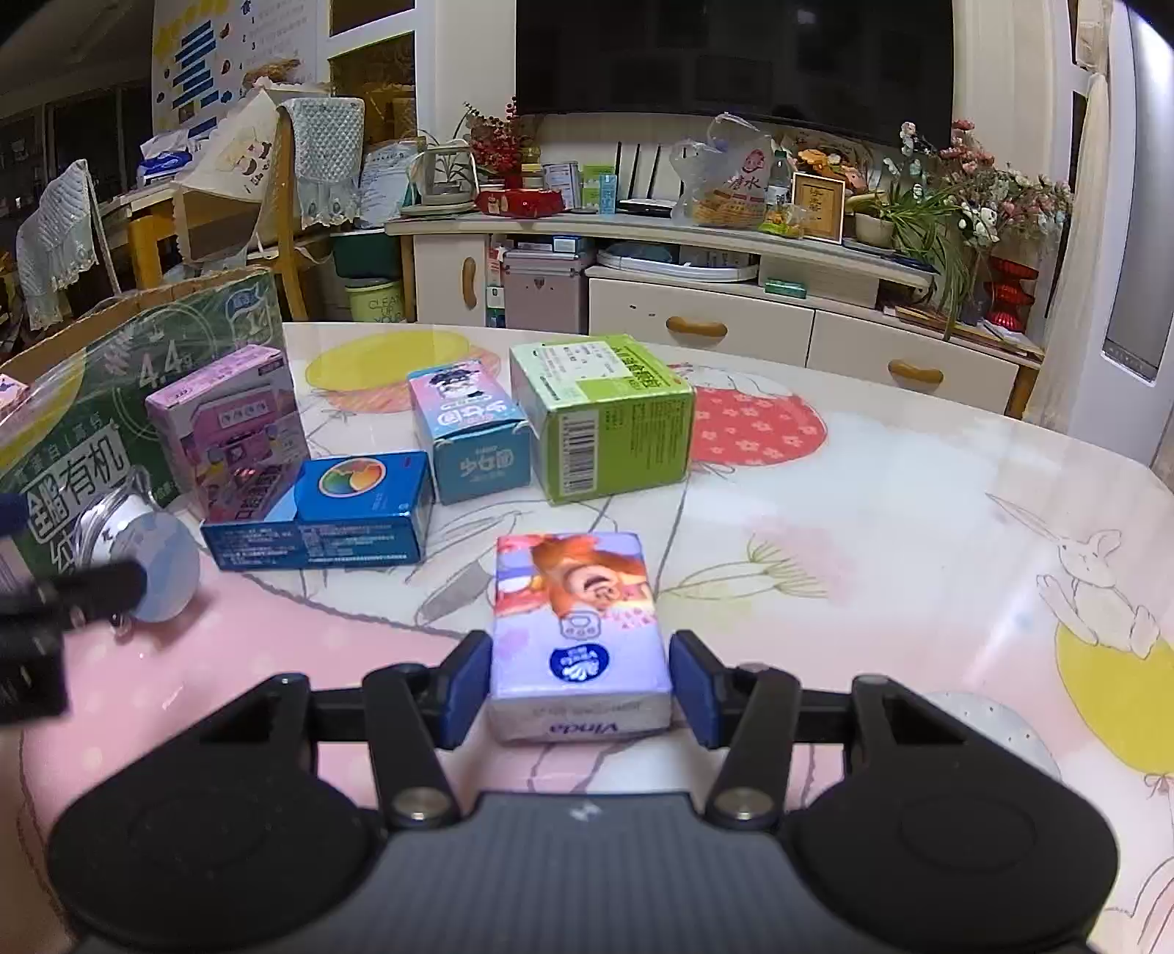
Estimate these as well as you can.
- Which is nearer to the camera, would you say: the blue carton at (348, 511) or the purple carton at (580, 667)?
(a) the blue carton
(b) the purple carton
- (b) the purple carton
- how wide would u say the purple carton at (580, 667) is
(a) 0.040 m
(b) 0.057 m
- (a) 0.040 m
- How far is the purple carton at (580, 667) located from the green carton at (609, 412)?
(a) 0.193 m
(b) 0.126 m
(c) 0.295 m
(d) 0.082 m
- (b) 0.126 m
